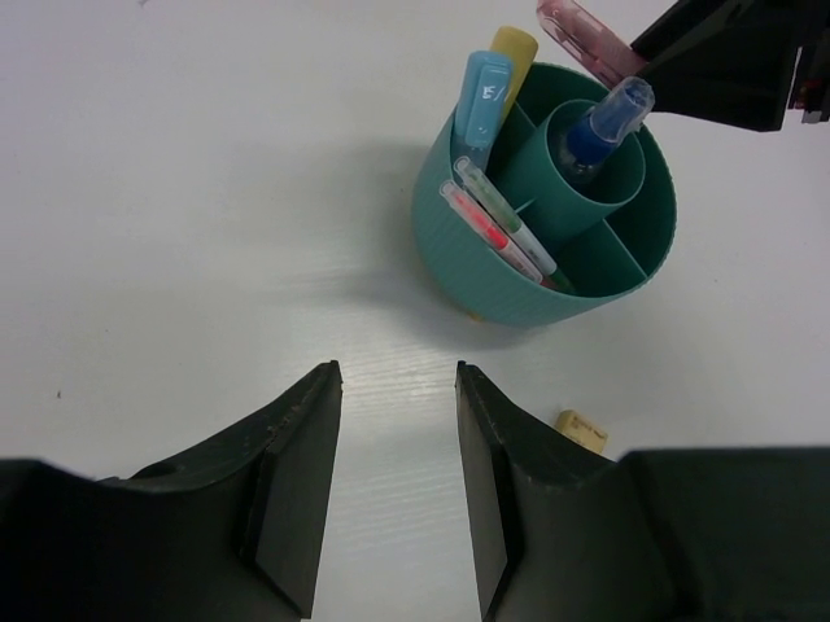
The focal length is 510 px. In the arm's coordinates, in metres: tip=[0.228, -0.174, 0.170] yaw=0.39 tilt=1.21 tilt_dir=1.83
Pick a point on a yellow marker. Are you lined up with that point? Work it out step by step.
Yellow marker: at (511, 42)
Where the gripper would land if lowered vertically: (314, 427)
Error right in the picture ≈ 0.069 m
Error up in the picture ≈ 0.180 m
Picture right, in the arm's axes = (cos(yaw), sin(yaw)) = (cos(0.39), sin(0.39)) = (0.925, 0.380)
Picture up, in the arm's axes = (-sin(yaw), cos(yaw)) = (-0.380, 0.925)
Move = error right × picture right + error up × picture up = 0.069 × (0.925, 0.380) + 0.180 × (-0.380, 0.925) = (-0.005, 0.193) m
New position = tip + move = (0.228, -0.174) + (-0.005, 0.193) = (0.223, 0.019) m
Distance to move = √((-0.005)² + 0.193²) = 0.193 m
Lined up (within 0.02 m)? 0.193 ≥ 0.02, so no
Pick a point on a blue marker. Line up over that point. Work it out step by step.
Blue marker: at (485, 87)
Where the gripper would land if lowered vertically: (314, 427)
Error right in the picture ≈ 0.057 m
Error up in the picture ≈ 0.154 m
Picture right, in the arm's axes = (cos(yaw), sin(yaw)) = (cos(0.39), sin(0.39)) = (0.925, 0.380)
Picture up, in the arm's axes = (-sin(yaw), cos(yaw)) = (-0.380, 0.925)
Move = error right × picture right + error up × picture up = 0.057 × (0.925, 0.380) + 0.154 × (-0.380, 0.925) = (-0.006, 0.164) m
New position = tip + move = (0.228, -0.174) + (-0.006, 0.164) = (0.222, -0.010) m
Distance to move = √((-0.006)² + 0.164²) = 0.164 m
Lined up before the move (within 0.02 m)? 0.164 ≥ 0.02, so no
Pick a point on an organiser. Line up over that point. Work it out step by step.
Organiser: at (617, 253)
Where the gripper would land if lowered vertically: (314, 427)
Error right in the picture ≈ 0.151 m
Error up in the picture ≈ 0.091 m
Picture right, in the arm's axes = (cos(yaw), sin(yaw)) = (cos(0.39), sin(0.39)) = (0.925, 0.380)
Picture up, in the arm's axes = (-sin(yaw), cos(yaw)) = (-0.380, 0.925)
Move = error right × picture right + error up × picture up = 0.151 × (0.925, 0.380) + 0.091 × (-0.380, 0.925) = (0.105, 0.142) m
New position = tip + move = (0.228, -0.174) + (0.105, 0.142) = (0.333, -0.032) m
Distance to move = √(0.105² + 0.142²) = 0.177 m
Lined up before the move (within 0.02 m)? 0.177 ≥ 0.02, so no
